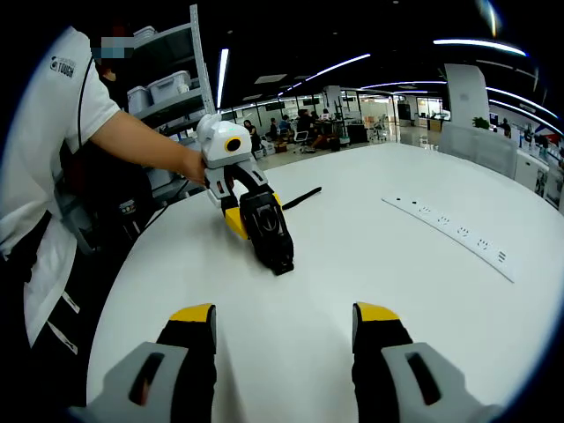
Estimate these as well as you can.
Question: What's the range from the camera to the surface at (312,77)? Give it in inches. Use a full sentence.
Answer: The range from the camera to the surface at (312,77) is 175.4 inches.

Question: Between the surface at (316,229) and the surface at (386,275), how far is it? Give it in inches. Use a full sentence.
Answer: The surface at (316,229) lies at a distance from the surface at (386,275) of about 5.2 inches.

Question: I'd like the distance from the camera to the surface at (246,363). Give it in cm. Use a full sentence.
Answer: The depth of the surface at (246,363) is 12.4 centimetres.

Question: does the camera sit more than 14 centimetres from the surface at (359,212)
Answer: Yes.

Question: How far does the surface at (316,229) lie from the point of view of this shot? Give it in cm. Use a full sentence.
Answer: The surface at (316,229) sits 28.4 centimetres from the camera.

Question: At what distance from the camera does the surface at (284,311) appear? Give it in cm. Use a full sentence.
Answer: From the viewpoint of this photo, the surface at (284,311) is 17.1 centimetres away.

